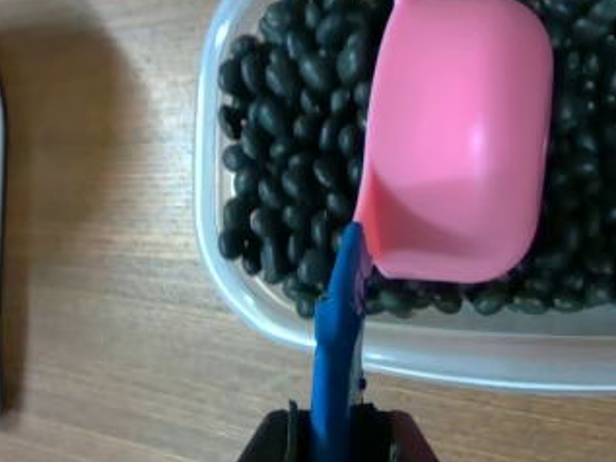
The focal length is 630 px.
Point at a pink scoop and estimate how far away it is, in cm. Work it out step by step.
Pixel: (447, 214)
Endpoints: (367, 127), (545, 147)
Apparent size = √((545 - 367)² + (147 - 127)²) = 179 px
True size ≈ 3.9 cm
Depth = focal length × true size / apparent size = 630 × 3.9 / 179 = 13.7 cm
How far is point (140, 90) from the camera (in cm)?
29.0
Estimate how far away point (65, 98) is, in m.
0.311
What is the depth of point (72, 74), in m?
0.310
